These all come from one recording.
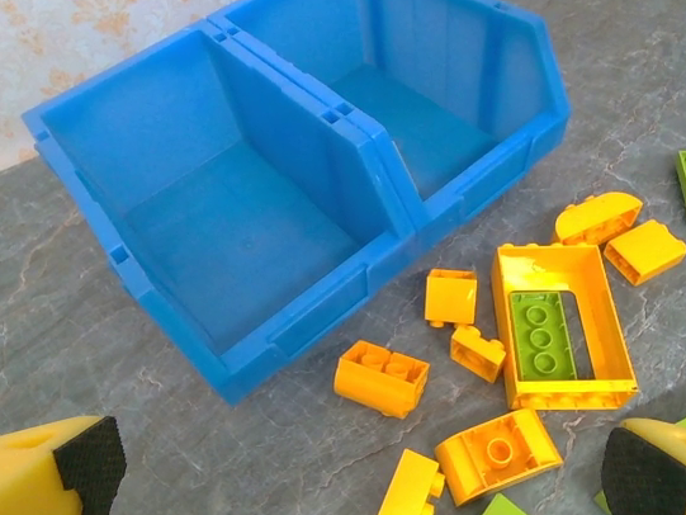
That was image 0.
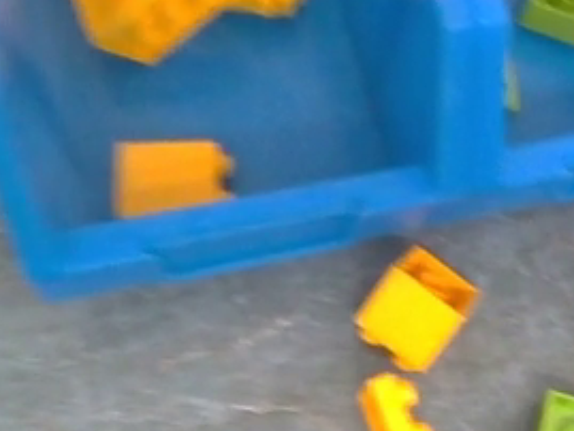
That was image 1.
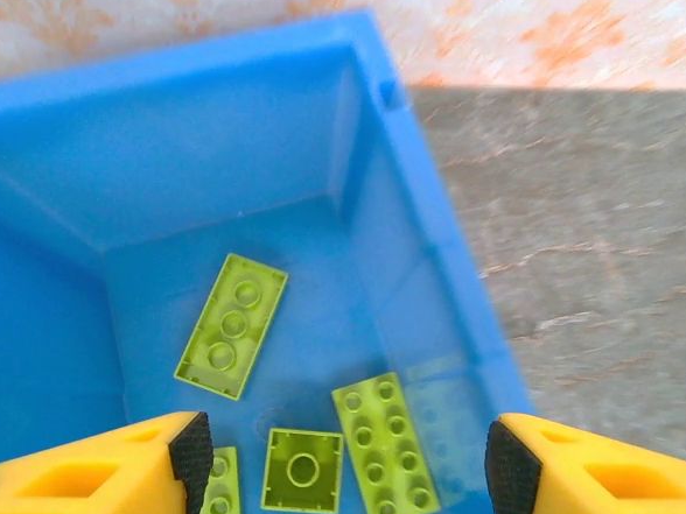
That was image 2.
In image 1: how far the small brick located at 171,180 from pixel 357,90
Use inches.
Around 3.6 inches
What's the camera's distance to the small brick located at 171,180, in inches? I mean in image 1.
Around 13.1 inches
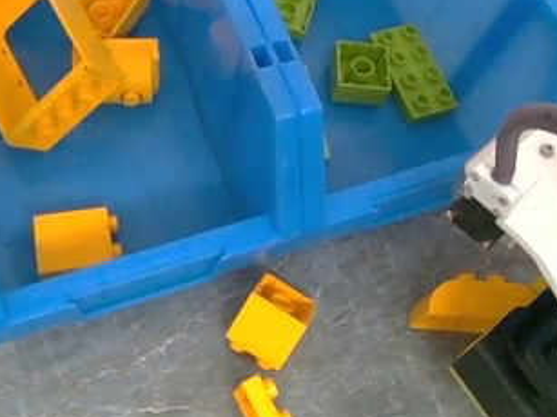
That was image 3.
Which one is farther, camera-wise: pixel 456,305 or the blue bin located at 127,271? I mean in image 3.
Pixel 456,305
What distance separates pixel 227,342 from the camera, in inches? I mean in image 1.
Around 13.0 inches
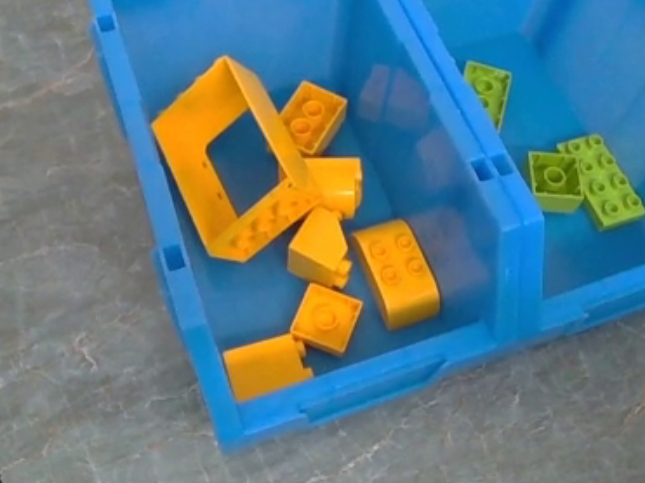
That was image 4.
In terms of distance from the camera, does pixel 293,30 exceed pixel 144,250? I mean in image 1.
Yep
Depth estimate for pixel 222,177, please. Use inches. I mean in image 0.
Around 17.4 inches
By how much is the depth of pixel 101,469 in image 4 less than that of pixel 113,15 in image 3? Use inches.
2.6 inches
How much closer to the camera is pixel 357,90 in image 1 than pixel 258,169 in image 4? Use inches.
2.6 inches
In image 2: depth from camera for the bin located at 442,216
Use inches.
Around 5.5 inches
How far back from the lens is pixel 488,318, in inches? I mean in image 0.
Around 13.0 inches
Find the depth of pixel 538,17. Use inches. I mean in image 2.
Around 9.8 inches
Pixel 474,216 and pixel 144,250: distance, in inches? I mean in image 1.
Around 5.6 inches
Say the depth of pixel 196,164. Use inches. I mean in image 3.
Around 15.9 inches
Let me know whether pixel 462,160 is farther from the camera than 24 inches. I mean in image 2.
Nope
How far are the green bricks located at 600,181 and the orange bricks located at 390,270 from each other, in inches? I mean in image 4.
Around 6.1 inches
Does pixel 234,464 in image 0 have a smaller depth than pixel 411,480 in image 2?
Nope
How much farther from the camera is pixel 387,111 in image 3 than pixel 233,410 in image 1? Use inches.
4.8 inches
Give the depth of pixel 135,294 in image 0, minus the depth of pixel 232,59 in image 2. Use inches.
3.7 inches
